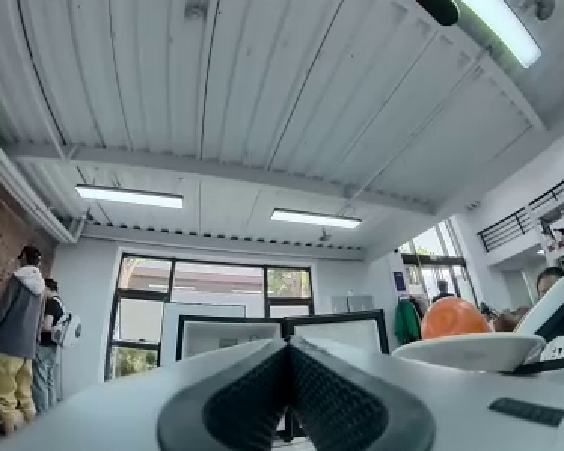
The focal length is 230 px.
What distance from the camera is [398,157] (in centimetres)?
237.8

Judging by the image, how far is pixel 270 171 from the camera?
2.51 metres

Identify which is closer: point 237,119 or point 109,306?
point 237,119

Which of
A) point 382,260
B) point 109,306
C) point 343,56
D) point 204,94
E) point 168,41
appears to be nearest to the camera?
point 168,41

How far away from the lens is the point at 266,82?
5.332 ft

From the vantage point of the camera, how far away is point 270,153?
2.29 meters

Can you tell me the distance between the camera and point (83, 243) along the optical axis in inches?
128.68

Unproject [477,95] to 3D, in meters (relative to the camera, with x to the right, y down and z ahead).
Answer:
(1.862, -1.256, 1.609)

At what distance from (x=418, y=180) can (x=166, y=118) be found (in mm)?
3004

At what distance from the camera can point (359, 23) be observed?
48.02 inches

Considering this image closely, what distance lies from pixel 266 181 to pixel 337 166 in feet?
2.70

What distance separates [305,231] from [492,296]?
731.4 centimetres

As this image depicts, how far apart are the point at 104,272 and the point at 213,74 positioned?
11.762ft

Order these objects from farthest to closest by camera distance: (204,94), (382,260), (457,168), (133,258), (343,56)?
(382,260), (133,258), (457,168), (204,94), (343,56)

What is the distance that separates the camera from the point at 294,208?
10.615 feet

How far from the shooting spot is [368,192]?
9.397ft

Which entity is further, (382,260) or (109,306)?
(382,260)

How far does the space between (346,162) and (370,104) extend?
28.86 inches

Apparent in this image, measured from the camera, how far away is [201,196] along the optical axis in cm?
288.3

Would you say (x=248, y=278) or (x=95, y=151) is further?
(x=248, y=278)

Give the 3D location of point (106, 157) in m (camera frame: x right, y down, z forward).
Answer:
(-1.785, -0.698, 1.941)

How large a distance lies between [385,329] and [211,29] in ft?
6.61

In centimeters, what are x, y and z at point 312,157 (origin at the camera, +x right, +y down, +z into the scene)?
(33.0, -73.0, 237.5)
